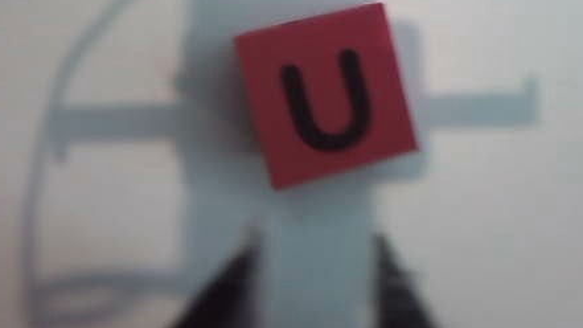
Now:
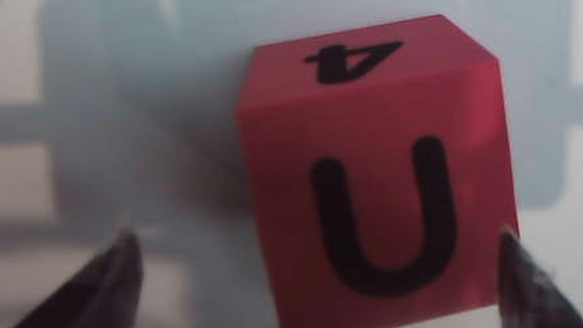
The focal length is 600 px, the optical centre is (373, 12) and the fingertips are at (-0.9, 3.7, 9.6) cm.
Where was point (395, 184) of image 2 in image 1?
[330, 78]
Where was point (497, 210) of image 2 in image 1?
[393, 94]
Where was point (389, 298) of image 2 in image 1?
[333, 153]
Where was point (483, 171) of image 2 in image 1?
[381, 70]
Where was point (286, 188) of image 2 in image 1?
[265, 83]
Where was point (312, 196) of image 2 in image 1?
[281, 88]
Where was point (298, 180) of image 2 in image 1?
[272, 78]
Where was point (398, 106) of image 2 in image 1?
[328, 31]
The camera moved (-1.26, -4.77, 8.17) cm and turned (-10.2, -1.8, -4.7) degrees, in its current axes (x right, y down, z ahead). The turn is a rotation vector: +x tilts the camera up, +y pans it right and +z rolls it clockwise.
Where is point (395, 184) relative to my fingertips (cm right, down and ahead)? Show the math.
Match in image 1: (330, 78)
Lens distortion: small
Without the rotation = (330, 78) rotated by (10.2, 1.8, 4.7) degrees = (348, -32)
Disparity in y = -32 - 184 = -216 px
Pixels from centre = -32 - 12 = -44 px
Depth = (focal length * move down - pixels from centre * move ahead) / disparity = (600 * (-4.77) - (-44) * 8.17) / (-216) = (-2862 - (-359.48)) / (-216) = -2502.52 / (-216) = 11.6 cm
Right of the camera = (x - centre x) * depth / focal length = (395 - 373) * 11.6 / 600 = 0.4 cm
Down from the camera = (y - centre y) * depth / focal length = (184 - 12) * 11.6 / 600 = 3.3 cm
From the fingertips = (right, down, depth) - fingertips = (0.4, 3.3, 11.6) - (-0.9, 3.7, 9.6) = (1.3, -0.4, 2.0) cm
Would the fingertips close on that exact spot? no
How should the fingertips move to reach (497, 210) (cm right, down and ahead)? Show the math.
Match in image 1: (393, 94)
Lens distortion: small
Without the rotation = (393, 94) rotated by (10.2, 1.8, 4.7) degrees = (409, -11)
Disparity in y = -11 - 210 = -221 px
Pixels from centre = -11 - 12 = -23 px
Depth = (focal length * move down - pixels from centre * move ahead) / disparity = (600 * (-4.77) - (-23) * 8.17) / (-221) = (-2862 - (-187.91)) / (-221) = -2674.09 / (-221) = 12.1 cm
Right of the camera = (x - centre x) * depth / focal length = (497 - 373) * 12.1 / 600 = 2.5 cm
Down from the camera = (y - centre y) * depth / focal length = (210 - 12) * 12.1 / 600 = 4.0 cm
From the fingertips = (right, down, depth) - fingertips = (2.5, 4.0, 12.1) - (-0.9, 3.7, 9.6) = (3.4, 0.3, 2.5) cm
Would the fingertips close on that exact spot? no
